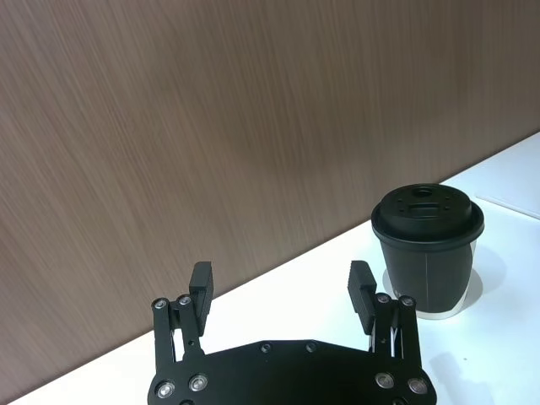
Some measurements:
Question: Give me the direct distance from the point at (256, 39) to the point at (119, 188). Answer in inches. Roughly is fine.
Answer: 8

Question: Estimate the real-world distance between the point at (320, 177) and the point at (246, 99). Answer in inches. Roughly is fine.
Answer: 6

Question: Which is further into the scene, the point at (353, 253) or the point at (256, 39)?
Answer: point at (353, 253)

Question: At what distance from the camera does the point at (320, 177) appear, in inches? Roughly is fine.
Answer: 17

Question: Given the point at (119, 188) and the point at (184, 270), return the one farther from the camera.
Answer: point at (184, 270)

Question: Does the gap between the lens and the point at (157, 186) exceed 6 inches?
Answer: yes

